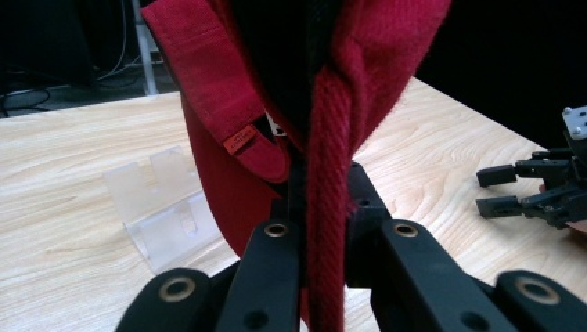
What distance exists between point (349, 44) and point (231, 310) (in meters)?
0.055

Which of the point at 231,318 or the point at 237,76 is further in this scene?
the point at 237,76

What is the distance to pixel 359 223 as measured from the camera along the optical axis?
0.078 metres

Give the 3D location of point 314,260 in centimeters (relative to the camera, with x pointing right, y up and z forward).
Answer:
(0.5, -2.2, 7.0)

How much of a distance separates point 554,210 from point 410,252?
43.0 cm

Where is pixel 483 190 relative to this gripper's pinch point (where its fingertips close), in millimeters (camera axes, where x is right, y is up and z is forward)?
(324, -35, 411)

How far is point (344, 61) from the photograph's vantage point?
61 millimetres

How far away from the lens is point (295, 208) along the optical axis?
8.3cm

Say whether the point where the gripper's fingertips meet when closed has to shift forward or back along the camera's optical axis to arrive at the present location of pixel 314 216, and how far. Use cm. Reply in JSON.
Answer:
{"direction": "back", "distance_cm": 4.5}

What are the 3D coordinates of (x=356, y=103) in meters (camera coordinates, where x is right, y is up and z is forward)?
(0.013, 0.014, 0.064)

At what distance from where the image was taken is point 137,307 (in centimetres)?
5.3

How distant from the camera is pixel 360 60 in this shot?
62 mm

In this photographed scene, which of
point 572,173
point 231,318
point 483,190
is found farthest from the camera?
point 483,190

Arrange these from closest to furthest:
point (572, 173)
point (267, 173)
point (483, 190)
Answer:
1. point (267, 173)
2. point (572, 173)
3. point (483, 190)

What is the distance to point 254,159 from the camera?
0.142 m

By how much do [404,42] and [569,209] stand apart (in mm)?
441

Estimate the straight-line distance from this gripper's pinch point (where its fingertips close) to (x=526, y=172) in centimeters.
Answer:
46.4

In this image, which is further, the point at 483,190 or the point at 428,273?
the point at 483,190

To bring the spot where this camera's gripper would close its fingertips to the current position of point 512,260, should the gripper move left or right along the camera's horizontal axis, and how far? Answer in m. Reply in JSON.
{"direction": "right", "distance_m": 0.294}

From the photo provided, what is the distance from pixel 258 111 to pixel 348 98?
93 millimetres

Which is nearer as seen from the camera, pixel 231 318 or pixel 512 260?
pixel 231 318

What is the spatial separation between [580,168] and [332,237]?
455 mm

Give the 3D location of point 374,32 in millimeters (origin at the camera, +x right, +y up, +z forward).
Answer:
(17, 27, 61)

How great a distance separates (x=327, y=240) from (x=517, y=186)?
1.974 feet

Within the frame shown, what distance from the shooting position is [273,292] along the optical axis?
56 millimetres

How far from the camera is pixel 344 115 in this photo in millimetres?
63

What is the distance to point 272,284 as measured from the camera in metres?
0.058
